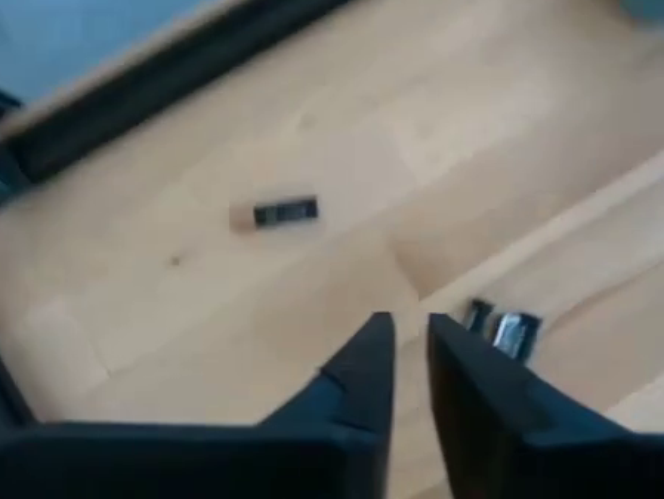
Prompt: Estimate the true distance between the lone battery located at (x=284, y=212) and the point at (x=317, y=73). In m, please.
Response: In the real scene, the lone battery located at (x=284, y=212) and the point at (x=317, y=73) are separated by 0.072 m, point to point.

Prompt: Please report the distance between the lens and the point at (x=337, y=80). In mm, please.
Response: Measured from the camera, the point at (x=337, y=80) is 240 mm away.

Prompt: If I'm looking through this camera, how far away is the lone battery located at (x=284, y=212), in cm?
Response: The lone battery located at (x=284, y=212) has a depth from the camera of 23.6 cm.

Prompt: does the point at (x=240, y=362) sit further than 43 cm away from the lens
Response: no

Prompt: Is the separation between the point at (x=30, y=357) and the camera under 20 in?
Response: yes

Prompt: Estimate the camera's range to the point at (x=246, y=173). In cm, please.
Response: The distance between the lens and the point at (x=246, y=173) is 23.8 cm.

